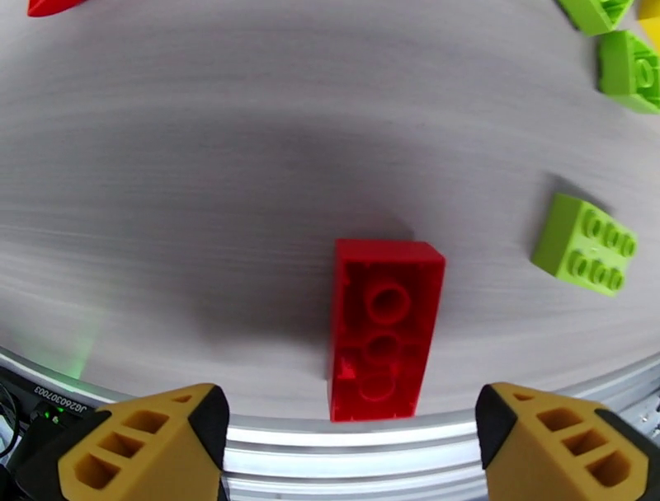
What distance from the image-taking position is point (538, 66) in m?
0.105

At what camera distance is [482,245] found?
0.120 m

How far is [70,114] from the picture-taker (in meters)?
0.088

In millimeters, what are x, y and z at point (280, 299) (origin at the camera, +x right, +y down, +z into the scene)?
(-19, 17, 115)

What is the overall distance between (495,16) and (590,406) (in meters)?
0.135

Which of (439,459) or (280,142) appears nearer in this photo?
(280,142)

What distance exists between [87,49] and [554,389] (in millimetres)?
267

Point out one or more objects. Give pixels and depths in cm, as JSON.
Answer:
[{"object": "metal rail", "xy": [330, 461], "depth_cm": 13.8}, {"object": "table", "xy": [205, 165], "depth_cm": 10.1}]

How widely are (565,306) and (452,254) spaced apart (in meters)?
0.072

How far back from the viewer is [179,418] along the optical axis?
6.7cm

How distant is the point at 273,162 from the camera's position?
0.104 metres

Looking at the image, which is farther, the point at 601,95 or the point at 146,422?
the point at 601,95

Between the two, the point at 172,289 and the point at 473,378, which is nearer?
the point at 172,289

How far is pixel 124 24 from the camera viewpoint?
0.271 feet

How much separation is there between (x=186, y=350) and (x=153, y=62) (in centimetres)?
10.3

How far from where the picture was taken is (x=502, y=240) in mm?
121

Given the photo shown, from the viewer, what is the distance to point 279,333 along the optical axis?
4.64 inches

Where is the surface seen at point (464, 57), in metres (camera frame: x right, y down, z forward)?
(0.045, -0.067, 0.102)
